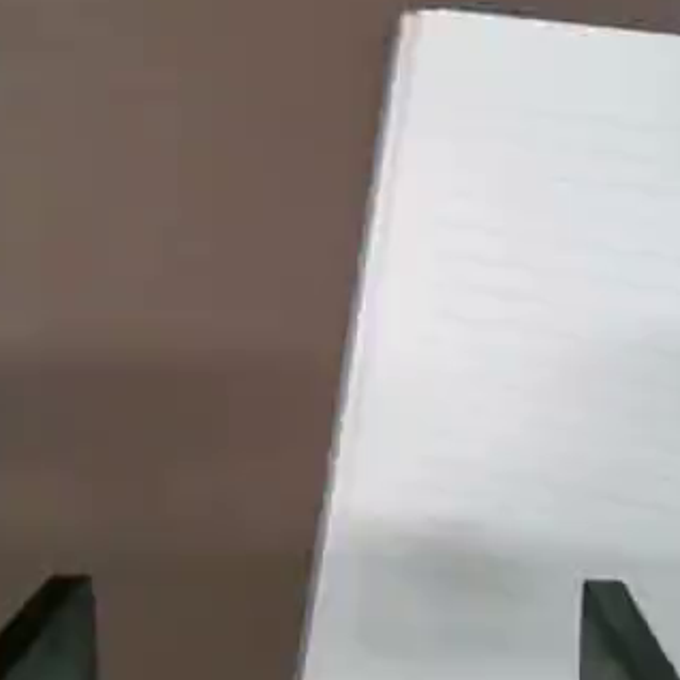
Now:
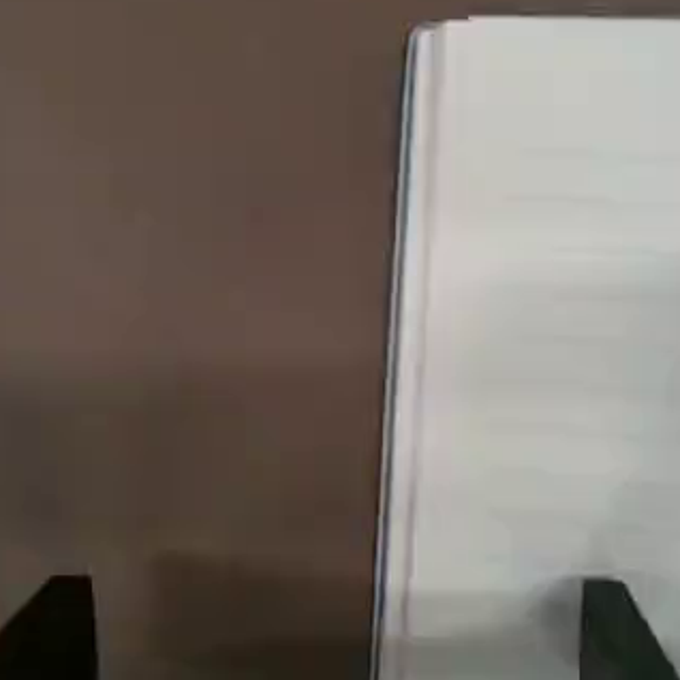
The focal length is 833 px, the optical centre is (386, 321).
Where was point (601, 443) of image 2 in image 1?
[496, 301]
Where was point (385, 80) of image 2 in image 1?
[377, 46]
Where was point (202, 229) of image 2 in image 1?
[243, 136]
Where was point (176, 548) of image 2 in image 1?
[205, 353]
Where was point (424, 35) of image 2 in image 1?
[405, 18]
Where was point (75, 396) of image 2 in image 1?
[146, 243]
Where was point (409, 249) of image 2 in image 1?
[382, 161]
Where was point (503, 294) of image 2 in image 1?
[441, 196]
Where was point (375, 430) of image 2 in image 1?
[348, 283]
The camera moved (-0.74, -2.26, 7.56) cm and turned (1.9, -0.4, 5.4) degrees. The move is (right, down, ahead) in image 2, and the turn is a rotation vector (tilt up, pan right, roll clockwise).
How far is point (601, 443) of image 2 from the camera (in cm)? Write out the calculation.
In image 1: (496, 301)
Lens distortion: small
Without the rotation = (496, 301) rotated by (-1.9, 0.4, -5.4) degrees = (501, 318)
Disparity in y = 318 - 443 = -125 px
Pixels from centre = 318 - 321 = -3 px
Depth = (focal length × move down - pixels from centre × move ahead) / disparity = (833 × (-2.26) - (-3) × 7.56) / (-125) = (-1882.58 - (-22.68)) / (-125) = -1859.9 / (-125) = 14.9 cm
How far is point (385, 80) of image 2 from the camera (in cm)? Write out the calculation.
In image 1: (377, 46)
Lens distortion: small
Without the rotation = (377, 46) rotated by (-1.9, 0.4, -5.4) degrees = (359, 78)
Disparity in x = 359 - 385 = -26 px
Pixels from centre = 359 - 386 = -27 px
Depth = (focal length × move right - pixels from centre × move ahead) / disparity = (833 × (-0.74) - (-27) × 7.56) / (-26) = (-616.42 - (-204.12)) / (-26) = -412.3 / (-26) = 15.9 cm
